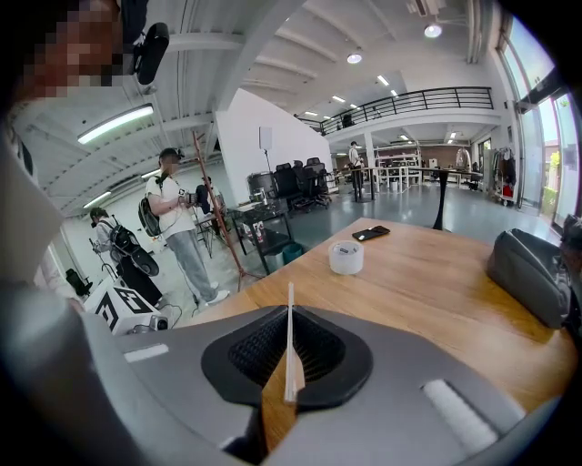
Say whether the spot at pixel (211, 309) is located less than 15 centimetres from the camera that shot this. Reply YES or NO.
NO.
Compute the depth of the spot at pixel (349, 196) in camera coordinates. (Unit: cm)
~361.8 centimetres.
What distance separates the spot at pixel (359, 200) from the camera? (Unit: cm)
~294.8 centimetres.
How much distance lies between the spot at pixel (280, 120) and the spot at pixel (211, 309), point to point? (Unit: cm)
~401.9 centimetres.
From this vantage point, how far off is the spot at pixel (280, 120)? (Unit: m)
~2.854 metres.
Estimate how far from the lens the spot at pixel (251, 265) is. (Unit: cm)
~197.4 centimetres.
